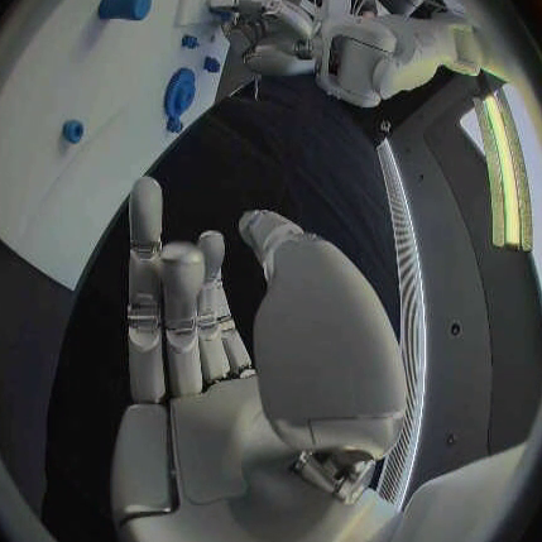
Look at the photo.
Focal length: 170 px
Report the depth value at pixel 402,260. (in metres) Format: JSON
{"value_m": 1.793}
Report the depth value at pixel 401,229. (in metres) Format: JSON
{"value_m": 1.907}
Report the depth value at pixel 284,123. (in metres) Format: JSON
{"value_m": 1.384}
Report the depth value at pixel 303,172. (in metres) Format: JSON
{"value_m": 1.304}
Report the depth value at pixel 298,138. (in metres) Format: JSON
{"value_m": 1.419}
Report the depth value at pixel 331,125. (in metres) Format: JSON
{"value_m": 1.885}
